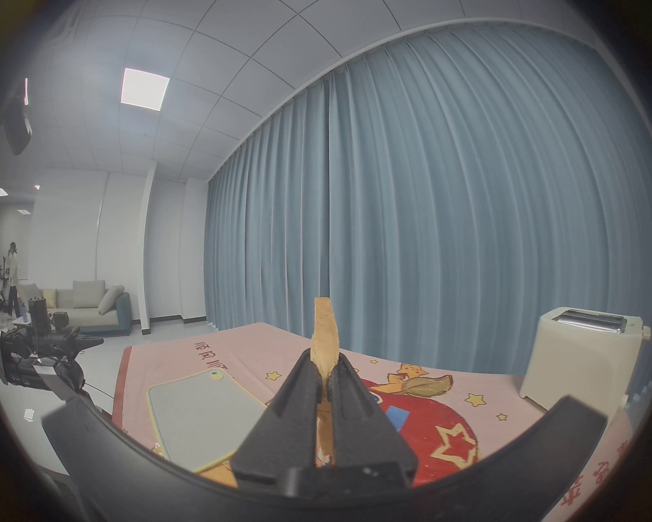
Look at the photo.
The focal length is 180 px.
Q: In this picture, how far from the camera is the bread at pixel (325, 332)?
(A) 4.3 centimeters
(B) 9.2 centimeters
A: (B) 9.2 centimeters
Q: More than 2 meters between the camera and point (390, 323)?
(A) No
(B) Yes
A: (A) No
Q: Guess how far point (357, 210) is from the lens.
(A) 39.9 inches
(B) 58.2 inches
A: (A) 39.9 inches
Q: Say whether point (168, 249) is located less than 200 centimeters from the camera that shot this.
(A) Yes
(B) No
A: (B) No
